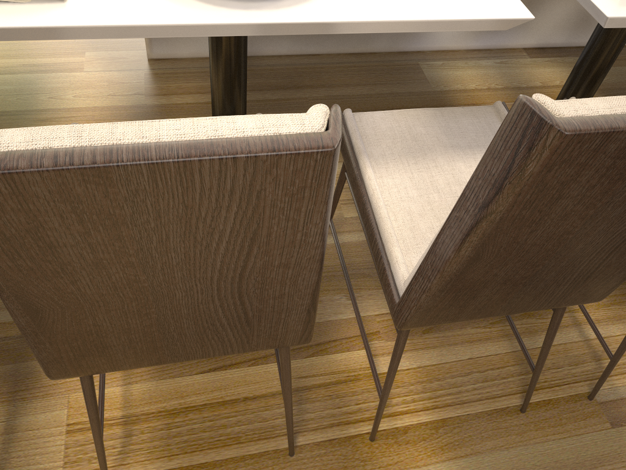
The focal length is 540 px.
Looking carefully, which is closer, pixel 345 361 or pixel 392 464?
pixel 392 464

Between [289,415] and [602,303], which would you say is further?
[602,303]

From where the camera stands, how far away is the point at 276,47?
6.89 ft

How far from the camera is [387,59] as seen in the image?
219 centimetres

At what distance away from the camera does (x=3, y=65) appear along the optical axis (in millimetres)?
1920

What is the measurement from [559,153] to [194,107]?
59.4 inches

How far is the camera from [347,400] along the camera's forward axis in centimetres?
126

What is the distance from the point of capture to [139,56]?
2.03 meters

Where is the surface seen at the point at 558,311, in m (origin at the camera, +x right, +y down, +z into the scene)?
(0.49, 0.20, 1.08)

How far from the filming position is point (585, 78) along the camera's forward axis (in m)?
1.73

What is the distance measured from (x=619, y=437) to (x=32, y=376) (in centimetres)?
136

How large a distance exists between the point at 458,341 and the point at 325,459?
460mm

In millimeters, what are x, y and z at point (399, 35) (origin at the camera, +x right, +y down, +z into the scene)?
(349, -711, 2185)

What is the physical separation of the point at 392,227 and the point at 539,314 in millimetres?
713

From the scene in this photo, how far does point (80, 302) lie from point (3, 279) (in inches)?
3.7

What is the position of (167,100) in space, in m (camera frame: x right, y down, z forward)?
(-0.51, -0.39, 1.89)

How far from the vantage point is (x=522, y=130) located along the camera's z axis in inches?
22.7

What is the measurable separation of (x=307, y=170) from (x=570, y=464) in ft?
3.64

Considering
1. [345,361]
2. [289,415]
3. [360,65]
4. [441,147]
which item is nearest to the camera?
[289,415]

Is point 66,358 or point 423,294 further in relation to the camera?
point 423,294

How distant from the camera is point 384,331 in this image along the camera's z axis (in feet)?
4.56

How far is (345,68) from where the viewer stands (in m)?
2.12

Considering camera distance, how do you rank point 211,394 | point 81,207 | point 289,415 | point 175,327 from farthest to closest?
point 211,394
point 289,415
point 175,327
point 81,207
